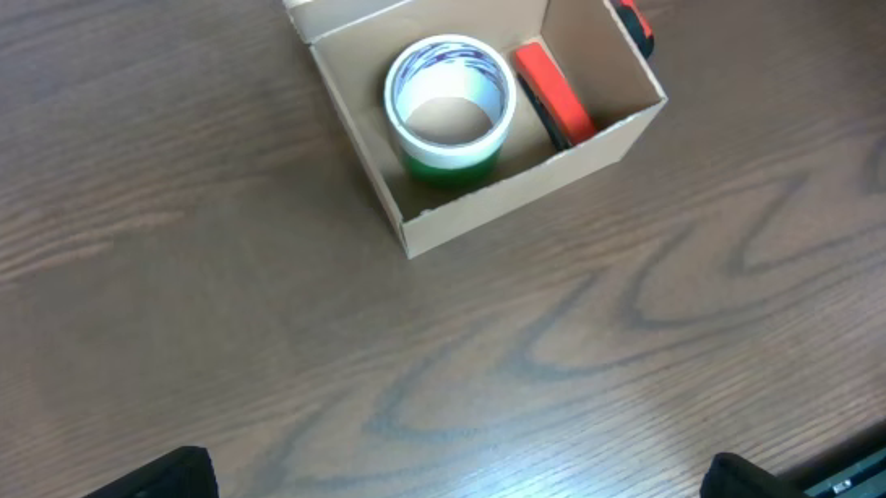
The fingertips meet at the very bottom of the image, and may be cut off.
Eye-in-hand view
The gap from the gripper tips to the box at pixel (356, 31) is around 33.2 centimetres.
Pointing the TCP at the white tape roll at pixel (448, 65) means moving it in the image up.
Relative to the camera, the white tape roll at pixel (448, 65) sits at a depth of 38.8 centimetres.
